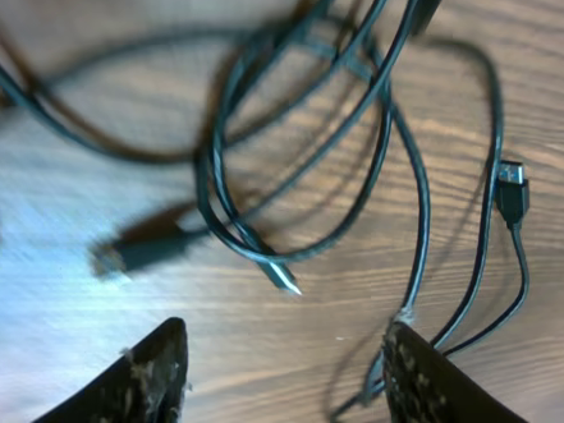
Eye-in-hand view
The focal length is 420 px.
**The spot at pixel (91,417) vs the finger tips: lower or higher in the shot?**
Lower.

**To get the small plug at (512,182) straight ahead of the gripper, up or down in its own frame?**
Down.

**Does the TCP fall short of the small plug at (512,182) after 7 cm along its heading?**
Yes.

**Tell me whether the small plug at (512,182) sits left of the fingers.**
No.

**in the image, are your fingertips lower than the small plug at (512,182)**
Yes.

